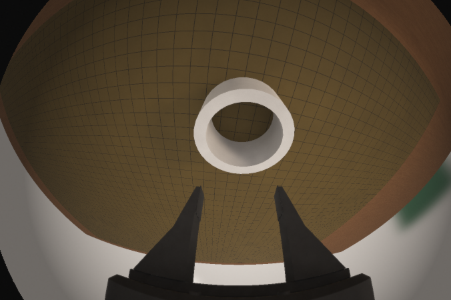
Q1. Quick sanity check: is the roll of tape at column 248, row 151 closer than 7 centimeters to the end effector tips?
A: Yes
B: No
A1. B

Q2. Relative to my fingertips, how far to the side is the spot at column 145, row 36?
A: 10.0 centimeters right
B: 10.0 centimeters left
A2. B

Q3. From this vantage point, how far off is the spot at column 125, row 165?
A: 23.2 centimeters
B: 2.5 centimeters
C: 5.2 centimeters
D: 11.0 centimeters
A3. A

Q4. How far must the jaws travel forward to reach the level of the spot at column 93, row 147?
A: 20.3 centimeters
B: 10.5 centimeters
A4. B

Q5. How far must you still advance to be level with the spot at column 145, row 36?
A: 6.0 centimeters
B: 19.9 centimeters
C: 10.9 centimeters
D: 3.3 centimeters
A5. C

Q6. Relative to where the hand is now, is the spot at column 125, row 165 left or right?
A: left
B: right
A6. A

